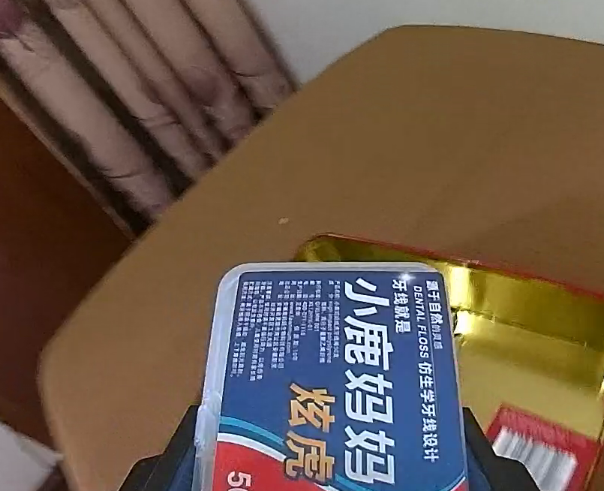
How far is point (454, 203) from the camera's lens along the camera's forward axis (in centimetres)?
34.8

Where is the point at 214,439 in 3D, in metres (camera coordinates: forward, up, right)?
(0.093, -0.042, -0.019)

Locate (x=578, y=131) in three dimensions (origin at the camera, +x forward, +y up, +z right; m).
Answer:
(0.336, 0.103, 0.231)

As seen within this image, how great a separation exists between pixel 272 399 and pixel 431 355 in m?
0.038

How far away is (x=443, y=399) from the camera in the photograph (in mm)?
95

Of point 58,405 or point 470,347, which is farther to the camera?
point 58,405

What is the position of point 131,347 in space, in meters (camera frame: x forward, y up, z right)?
(0.405, -0.092, -0.160)

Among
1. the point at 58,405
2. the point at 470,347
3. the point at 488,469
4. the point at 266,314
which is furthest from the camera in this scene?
the point at 58,405

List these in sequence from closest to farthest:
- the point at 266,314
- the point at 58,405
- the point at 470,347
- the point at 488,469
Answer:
the point at 488,469, the point at 266,314, the point at 470,347, the point at 58,405

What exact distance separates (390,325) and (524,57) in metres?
0.450

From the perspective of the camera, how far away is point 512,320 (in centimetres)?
25.9

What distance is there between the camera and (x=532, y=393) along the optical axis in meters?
0.228

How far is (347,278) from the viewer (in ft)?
0.386

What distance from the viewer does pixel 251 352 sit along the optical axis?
10.6 centimetres

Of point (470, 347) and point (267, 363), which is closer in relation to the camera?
point (267, 363)

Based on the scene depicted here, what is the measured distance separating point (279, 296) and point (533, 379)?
19.1 cm

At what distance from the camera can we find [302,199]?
43.9cm

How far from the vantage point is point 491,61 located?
45.6cm

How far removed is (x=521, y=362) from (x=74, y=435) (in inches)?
14.72

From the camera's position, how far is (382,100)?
19.57 inches

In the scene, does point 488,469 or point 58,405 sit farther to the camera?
point 58,405

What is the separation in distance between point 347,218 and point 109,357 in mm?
259
